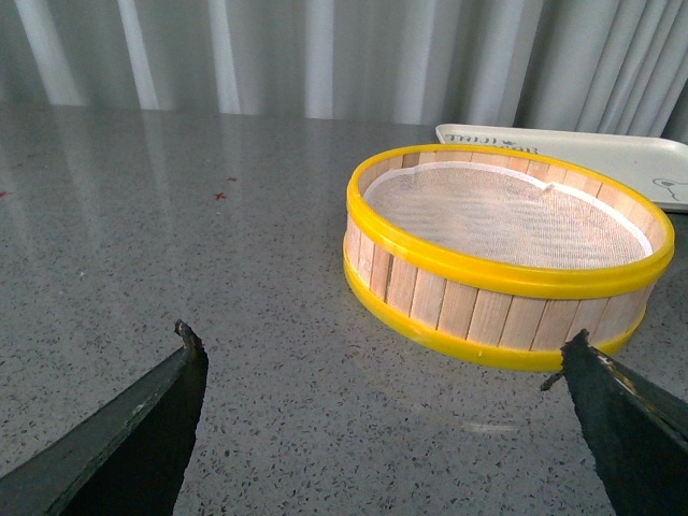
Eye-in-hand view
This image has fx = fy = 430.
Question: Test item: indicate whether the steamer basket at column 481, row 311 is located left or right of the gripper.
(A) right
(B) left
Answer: A

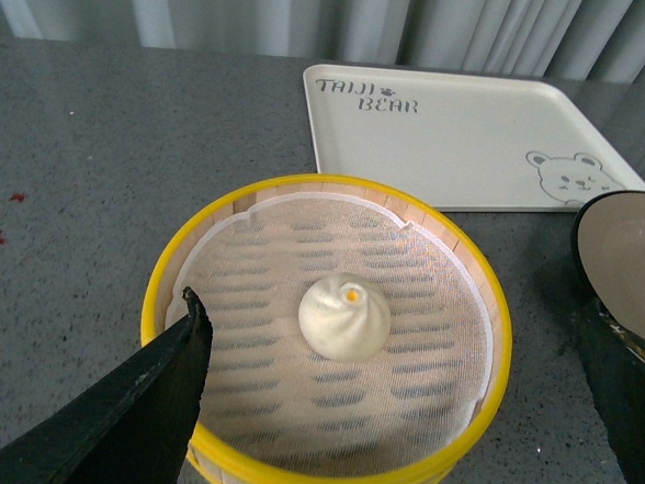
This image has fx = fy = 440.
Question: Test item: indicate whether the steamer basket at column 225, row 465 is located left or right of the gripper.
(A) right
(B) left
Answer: B

